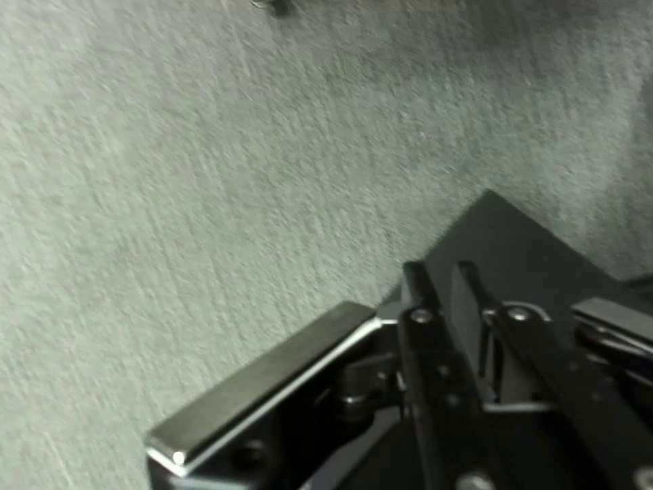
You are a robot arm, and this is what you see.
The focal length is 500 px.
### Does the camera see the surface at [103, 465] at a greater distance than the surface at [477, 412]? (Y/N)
Y

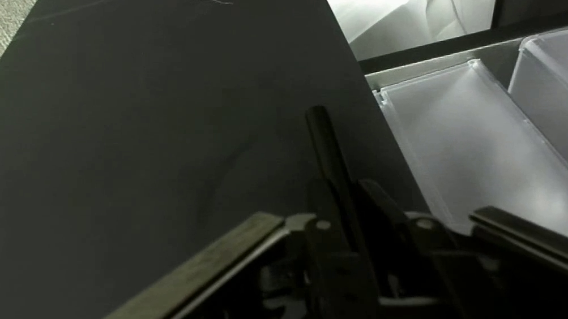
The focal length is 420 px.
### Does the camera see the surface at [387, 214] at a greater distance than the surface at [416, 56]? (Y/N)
N

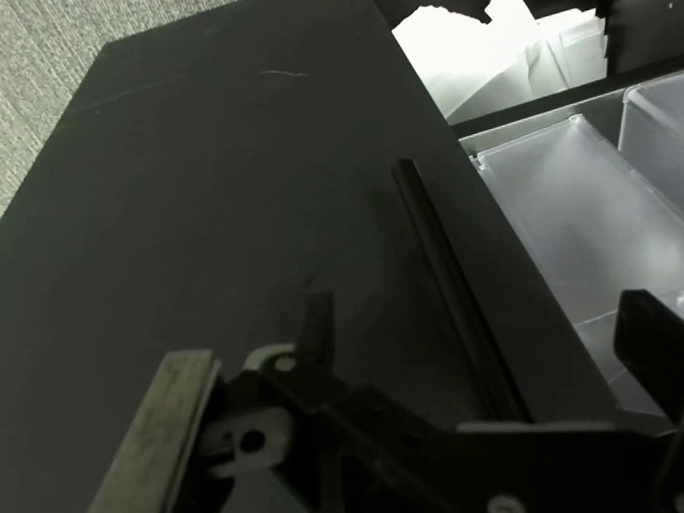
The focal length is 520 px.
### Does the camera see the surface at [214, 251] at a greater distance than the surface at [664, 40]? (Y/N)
N

